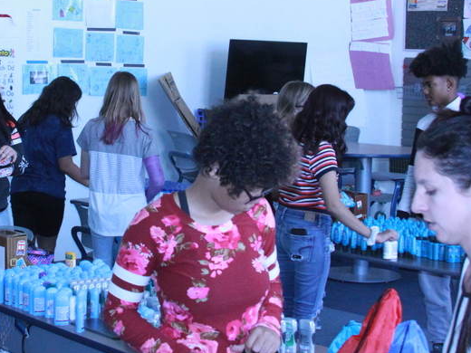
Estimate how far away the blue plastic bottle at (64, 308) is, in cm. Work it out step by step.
Edges: (63, 287), (61, 325)
Actual span ≈ 12.3 cm
Span in pixels = sqrt((63 - 61)^2 + (325 - 287)^2) = 38 px
Focal length ≈ 820 px
Depth = focal length * actual span / span in pixels = 820 * 12.3 / 38 = 265.4 cm
